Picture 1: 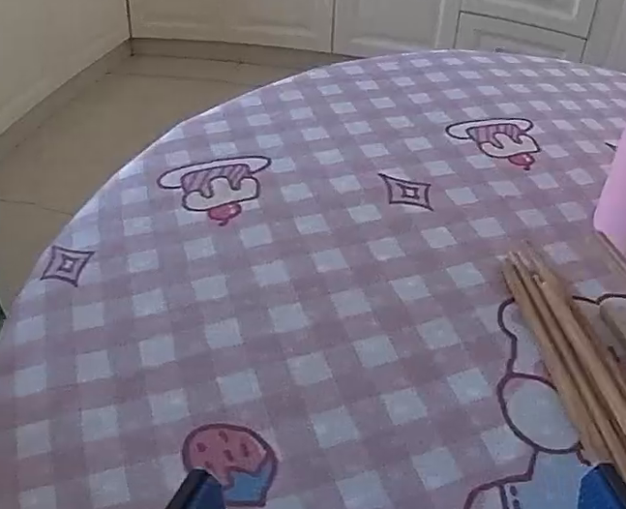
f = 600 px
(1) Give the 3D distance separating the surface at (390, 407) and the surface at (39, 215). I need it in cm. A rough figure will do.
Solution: 145
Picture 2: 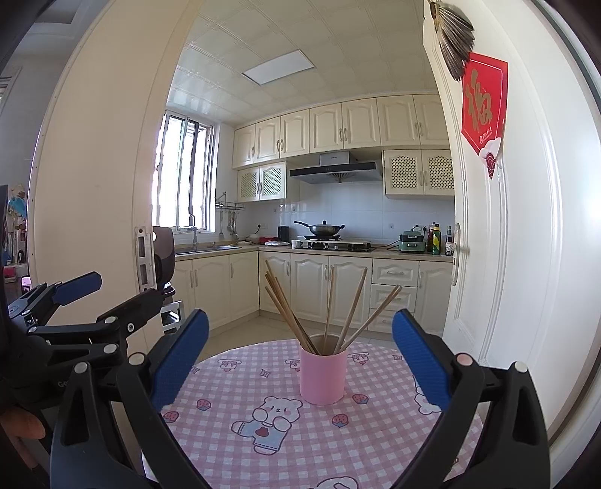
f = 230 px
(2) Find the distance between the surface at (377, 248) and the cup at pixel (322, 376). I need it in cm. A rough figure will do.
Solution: 204
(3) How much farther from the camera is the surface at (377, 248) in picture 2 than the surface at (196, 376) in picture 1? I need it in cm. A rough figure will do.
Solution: 203
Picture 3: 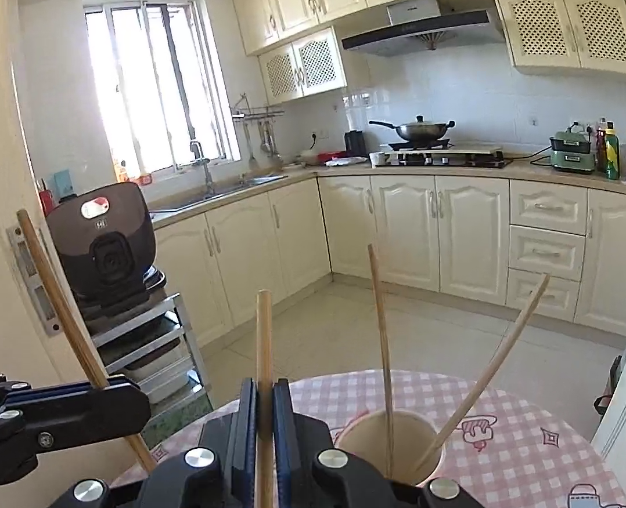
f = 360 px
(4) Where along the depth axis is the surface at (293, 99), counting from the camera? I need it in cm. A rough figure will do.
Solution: 248
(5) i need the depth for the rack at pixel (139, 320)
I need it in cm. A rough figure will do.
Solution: 85
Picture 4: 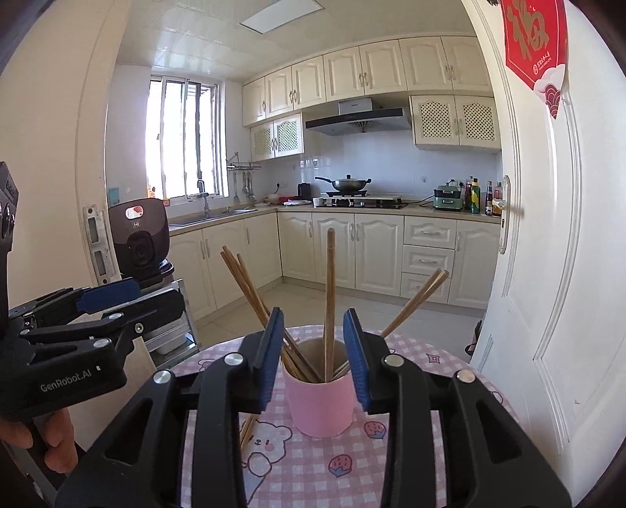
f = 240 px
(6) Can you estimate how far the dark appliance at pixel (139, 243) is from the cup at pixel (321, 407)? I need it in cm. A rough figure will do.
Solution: 82
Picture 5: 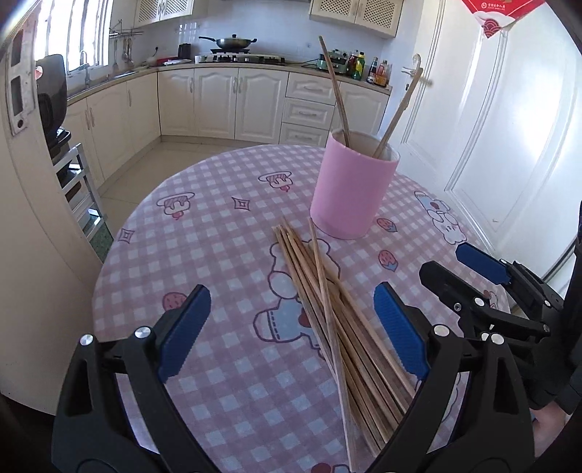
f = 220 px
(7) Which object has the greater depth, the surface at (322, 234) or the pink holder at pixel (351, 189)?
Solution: surface at (322, 234)
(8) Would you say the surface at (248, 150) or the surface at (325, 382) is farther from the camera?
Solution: surface at (248, 150)
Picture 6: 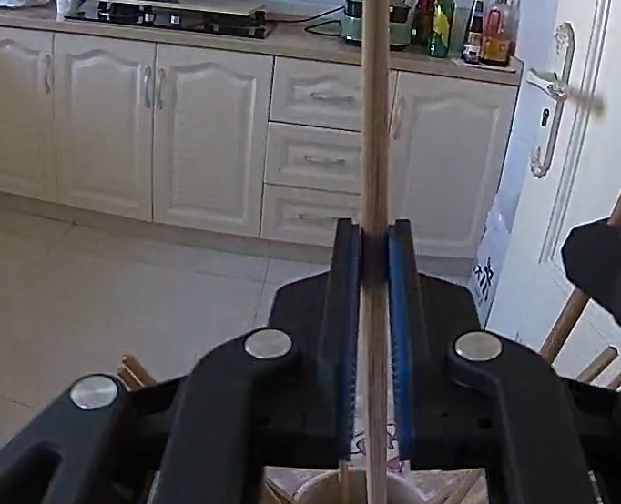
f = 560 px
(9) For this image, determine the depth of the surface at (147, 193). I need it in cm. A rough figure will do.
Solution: 199
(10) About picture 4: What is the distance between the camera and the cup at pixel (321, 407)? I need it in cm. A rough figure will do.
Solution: 21
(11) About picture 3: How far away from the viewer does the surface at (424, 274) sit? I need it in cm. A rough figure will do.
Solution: 201
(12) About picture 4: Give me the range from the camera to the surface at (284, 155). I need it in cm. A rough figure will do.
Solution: 239
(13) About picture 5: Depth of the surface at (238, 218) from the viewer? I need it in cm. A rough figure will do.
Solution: 26
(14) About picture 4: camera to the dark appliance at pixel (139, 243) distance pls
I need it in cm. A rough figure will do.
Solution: 70
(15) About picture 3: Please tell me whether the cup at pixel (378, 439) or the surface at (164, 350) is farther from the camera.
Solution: surface at (164, 350)
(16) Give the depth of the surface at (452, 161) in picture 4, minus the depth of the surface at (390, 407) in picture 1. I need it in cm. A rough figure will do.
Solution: 158
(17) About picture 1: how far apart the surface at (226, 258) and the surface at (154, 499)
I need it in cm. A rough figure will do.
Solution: 10
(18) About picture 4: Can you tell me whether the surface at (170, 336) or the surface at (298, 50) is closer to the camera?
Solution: surface at (170, 336)
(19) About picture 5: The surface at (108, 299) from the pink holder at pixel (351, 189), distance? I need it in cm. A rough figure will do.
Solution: 26
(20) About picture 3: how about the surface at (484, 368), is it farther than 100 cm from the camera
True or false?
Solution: true
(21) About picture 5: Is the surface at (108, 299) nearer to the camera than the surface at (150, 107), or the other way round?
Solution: surface at (108, 299)
